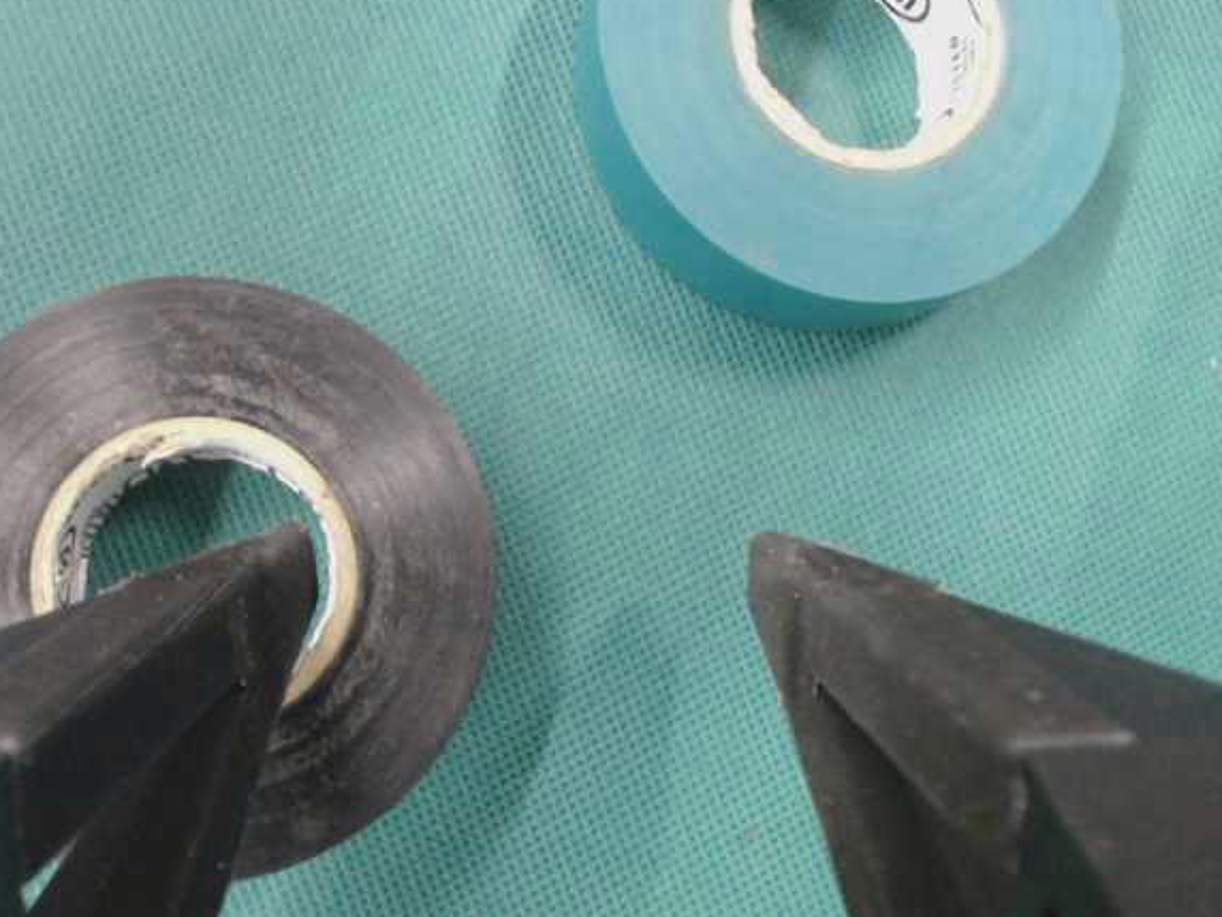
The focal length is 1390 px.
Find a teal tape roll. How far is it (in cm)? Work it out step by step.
Position in the image: (817, 253)
Opposite edges: (590, 157), (1105, 157)
Apparent span = 1105 - 590 = 515 px
Actual span ≈ 6.6 cm
Distance from the camera = focal length × actual span / apparent span = 1390 × 6.6 / 515 = 17.8 cm
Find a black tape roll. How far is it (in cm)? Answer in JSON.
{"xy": [400, 520], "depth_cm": 16.3}
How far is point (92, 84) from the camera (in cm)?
17.7
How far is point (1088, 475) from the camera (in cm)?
19.6
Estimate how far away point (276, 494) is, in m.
0.177
